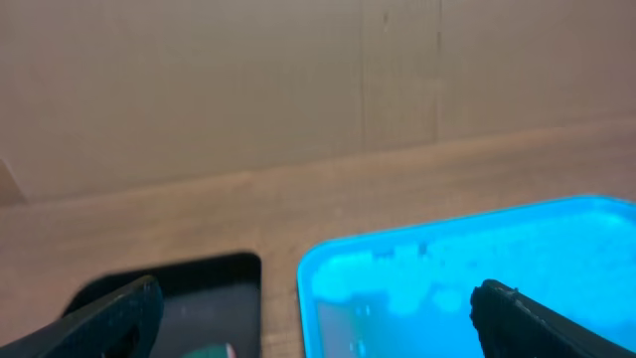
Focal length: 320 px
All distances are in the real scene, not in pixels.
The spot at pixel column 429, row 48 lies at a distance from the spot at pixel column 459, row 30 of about 0.059 meters.
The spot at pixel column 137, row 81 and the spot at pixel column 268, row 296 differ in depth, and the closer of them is the spot at pixel column 268, row 296.
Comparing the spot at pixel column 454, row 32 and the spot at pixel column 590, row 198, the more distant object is the spot at pixel column 454, row 32.
